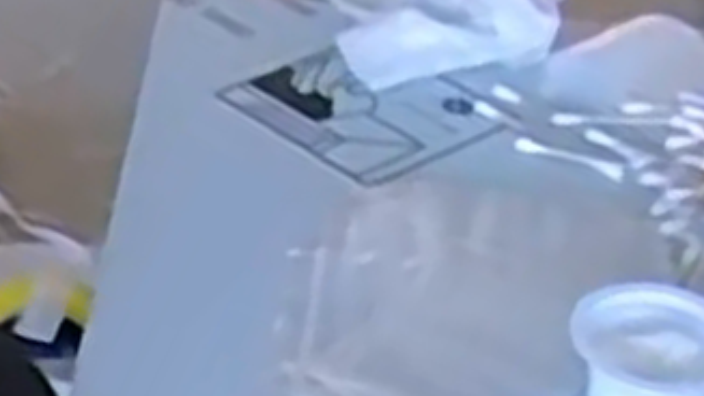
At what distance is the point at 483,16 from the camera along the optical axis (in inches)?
28.30

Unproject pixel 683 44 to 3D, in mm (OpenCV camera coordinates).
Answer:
(143, -66, 738)

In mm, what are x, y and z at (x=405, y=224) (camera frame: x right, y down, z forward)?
(19, 10, 609)

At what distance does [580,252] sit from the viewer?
2.011 ft

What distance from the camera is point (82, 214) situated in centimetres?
141.8

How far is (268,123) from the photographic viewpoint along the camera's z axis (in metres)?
0.684

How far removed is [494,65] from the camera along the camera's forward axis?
2.366 feet

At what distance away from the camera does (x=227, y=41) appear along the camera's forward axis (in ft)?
2.435

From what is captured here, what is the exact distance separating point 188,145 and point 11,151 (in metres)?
0.842

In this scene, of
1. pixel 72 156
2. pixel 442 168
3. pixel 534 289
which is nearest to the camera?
pixel 534 289

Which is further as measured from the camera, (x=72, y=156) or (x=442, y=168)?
(x=72, y=156)

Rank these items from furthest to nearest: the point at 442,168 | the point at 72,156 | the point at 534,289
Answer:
the point at 72,156 → the point at 442,168 → the point at 534,289

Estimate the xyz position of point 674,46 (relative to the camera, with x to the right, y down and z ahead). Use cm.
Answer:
(13.9, -6.5, 73.6)

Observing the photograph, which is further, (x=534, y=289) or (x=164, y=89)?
(x=164, y=89)

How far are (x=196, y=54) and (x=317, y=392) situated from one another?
24.3cm

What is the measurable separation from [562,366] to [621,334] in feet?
0.076

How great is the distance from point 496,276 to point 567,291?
0.083 ft

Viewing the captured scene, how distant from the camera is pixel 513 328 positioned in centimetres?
56.8

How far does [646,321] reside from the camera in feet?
1.782

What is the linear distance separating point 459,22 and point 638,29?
7.8 centimetres

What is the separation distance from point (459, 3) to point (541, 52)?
4.1 centimetres

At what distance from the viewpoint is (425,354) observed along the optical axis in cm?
55.6
